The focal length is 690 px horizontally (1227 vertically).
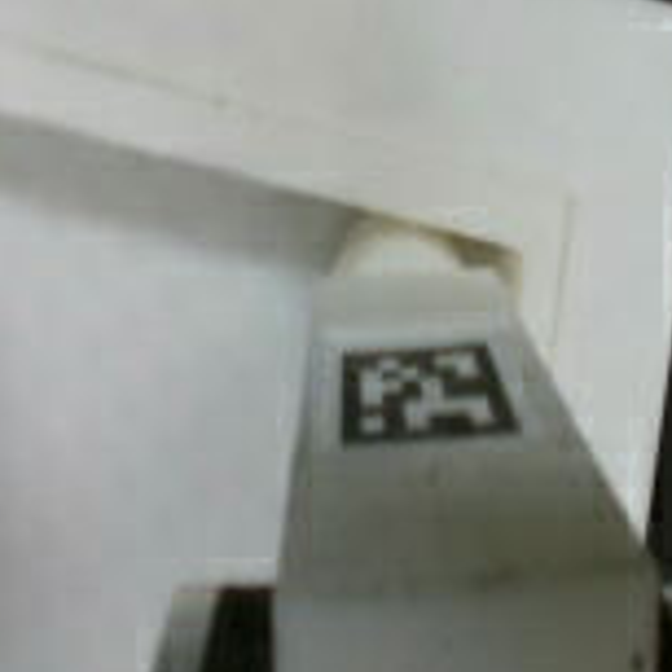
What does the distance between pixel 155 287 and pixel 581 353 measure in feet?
0.29

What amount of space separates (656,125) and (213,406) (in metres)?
0.10

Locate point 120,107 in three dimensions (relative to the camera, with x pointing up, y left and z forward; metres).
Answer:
(0.022, 0.036, 0.120)

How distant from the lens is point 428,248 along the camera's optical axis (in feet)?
0.39

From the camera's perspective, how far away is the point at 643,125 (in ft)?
0.38

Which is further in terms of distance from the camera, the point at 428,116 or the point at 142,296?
the point at 142,296

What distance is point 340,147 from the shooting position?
119mm

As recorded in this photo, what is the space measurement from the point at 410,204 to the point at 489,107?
0.02 meters

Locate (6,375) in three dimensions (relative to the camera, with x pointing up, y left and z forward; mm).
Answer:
(-5, 73, 161)

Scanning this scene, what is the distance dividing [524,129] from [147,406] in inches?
3.57

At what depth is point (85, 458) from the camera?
0.16 m

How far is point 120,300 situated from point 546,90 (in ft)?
0.31

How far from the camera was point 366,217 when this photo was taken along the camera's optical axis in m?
0.13

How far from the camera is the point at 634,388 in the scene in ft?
0.40

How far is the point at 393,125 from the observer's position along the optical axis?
0.12 meters

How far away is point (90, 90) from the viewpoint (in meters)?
0.12

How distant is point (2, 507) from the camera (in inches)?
6.54

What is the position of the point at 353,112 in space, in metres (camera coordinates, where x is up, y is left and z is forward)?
(0.022, -0.003, 0.118)

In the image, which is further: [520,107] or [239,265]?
[239,265]

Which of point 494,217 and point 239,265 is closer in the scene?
point 494,217

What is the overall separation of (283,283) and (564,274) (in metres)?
0.06
